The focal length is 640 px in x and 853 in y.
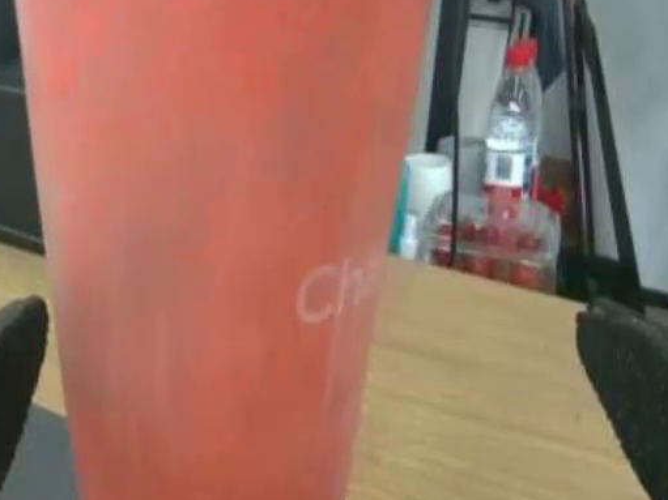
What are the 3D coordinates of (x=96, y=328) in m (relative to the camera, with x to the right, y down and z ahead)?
(-0.045, 0.011, 0.115)

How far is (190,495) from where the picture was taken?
0.399ft

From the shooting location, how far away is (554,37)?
1545 millimetres

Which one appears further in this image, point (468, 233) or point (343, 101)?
point (468, 233)

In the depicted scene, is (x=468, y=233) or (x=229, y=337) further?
(x=468, y=233)

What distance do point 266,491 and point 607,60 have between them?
8.234 feet

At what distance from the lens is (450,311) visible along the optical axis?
446 millimetres

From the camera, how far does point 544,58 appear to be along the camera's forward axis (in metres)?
1.531

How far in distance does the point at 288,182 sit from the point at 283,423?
0.124 ft

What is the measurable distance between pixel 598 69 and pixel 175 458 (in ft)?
7.702

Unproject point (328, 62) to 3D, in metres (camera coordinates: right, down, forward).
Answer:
(-0.001, -0.022, 0.101)

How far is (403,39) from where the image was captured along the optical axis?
112 mm

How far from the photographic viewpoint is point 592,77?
222.8cm

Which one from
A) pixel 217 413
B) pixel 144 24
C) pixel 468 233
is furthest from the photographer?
pixel 468 233

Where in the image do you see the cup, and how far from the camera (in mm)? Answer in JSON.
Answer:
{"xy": [216, 277], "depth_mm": 106}

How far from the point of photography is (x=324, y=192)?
4.28 inches

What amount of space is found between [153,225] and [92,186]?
0.012 m

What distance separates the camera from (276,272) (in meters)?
0.109
